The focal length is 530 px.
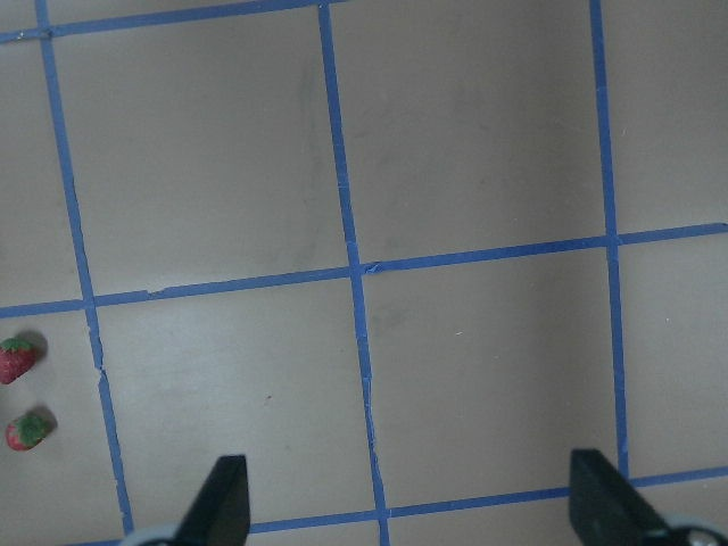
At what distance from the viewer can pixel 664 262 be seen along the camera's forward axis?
0.482 meters

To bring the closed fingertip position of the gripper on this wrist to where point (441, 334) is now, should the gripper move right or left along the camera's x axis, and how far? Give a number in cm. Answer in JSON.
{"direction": "right", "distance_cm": 5.8}

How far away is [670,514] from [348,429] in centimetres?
32.4

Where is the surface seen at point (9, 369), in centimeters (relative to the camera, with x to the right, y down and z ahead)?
(-30.8, 8.2, 45.5)

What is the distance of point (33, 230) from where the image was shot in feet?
1.544

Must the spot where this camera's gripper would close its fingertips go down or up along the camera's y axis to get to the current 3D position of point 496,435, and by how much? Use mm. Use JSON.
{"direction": "down", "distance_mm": 94}

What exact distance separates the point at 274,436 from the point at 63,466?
201mm

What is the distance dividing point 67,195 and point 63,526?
12.29 inches

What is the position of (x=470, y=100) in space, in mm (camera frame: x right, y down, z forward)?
(92, -153, 465)

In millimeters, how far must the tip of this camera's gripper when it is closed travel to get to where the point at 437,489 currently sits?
377

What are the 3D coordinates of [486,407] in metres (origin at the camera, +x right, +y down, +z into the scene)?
(0.113, 0.125, 0.495)

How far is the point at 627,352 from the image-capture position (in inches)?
19.34

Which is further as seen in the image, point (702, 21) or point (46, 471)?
point (46, 471)

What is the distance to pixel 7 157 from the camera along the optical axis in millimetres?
464

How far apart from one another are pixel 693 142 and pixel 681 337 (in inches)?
6.99

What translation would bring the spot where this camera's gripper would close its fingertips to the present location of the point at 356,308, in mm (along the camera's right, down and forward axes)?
(-20, -26, 323)

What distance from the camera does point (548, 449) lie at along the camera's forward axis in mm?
500

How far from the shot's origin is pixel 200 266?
18.76 inches

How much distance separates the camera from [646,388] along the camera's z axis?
495 millimetres

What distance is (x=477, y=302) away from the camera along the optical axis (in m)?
0.484

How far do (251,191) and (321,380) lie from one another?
18.3cm

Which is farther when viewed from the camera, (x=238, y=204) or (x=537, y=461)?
(x=537, y=461)

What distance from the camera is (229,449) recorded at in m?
0.495

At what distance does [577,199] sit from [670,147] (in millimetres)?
95
